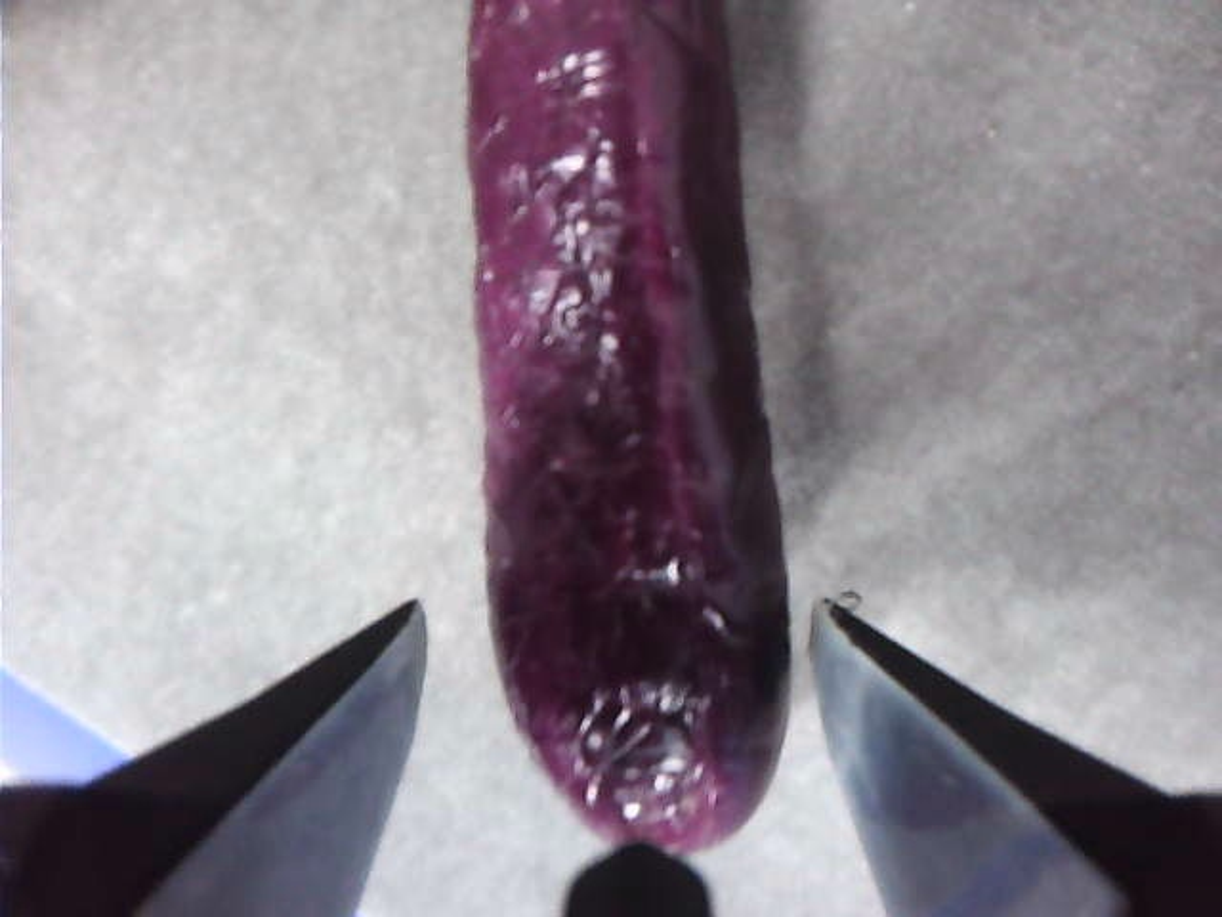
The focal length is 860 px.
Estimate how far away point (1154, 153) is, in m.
0.12
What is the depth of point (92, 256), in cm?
16.5
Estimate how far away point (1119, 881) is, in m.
0.07
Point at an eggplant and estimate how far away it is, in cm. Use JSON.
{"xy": [638, 562], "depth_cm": 11.8}
